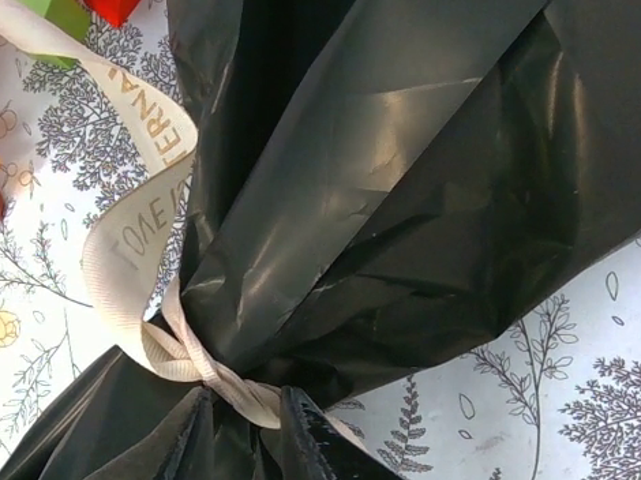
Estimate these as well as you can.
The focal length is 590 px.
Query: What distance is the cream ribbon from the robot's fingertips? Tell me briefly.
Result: Close to 6 cm.
